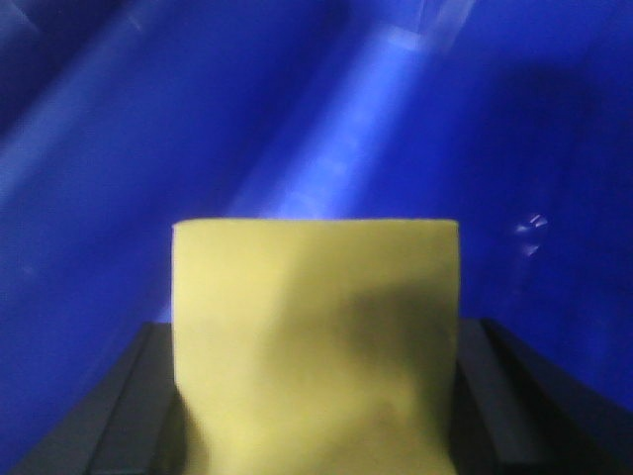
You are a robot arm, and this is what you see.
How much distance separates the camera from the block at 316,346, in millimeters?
approx. 89 millimeters
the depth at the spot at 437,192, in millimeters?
approx. 369 millimeters
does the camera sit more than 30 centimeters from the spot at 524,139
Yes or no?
yes
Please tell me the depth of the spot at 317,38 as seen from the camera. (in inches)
approx. 17.1 inches
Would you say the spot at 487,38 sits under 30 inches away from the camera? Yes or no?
yes
